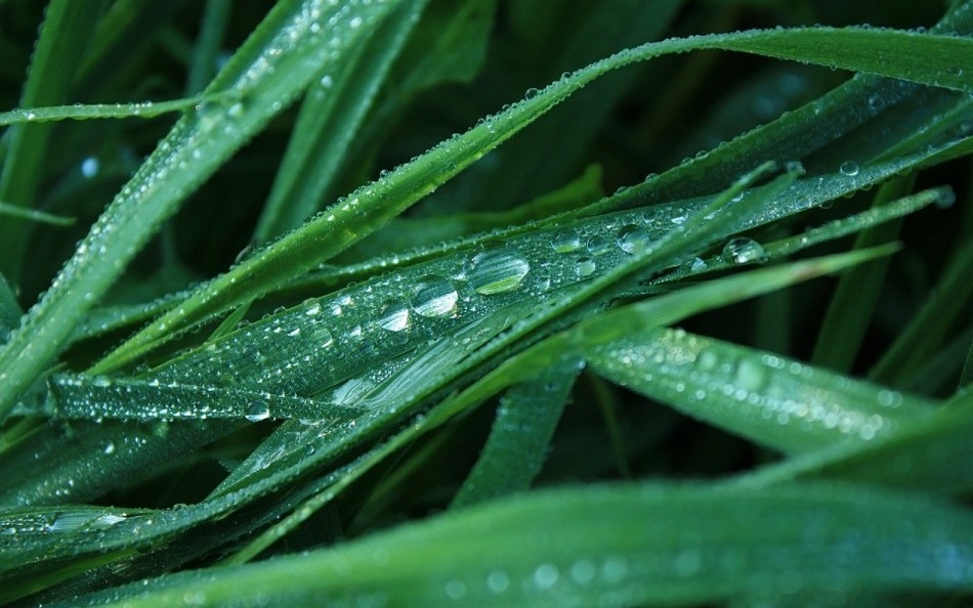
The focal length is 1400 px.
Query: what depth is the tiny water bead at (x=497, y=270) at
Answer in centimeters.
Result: 9.9
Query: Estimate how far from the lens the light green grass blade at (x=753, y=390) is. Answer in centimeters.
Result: 8.2
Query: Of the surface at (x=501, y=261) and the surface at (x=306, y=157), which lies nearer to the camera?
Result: surface at (x=501, y=261)
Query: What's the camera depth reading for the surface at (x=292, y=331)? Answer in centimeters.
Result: 9.7
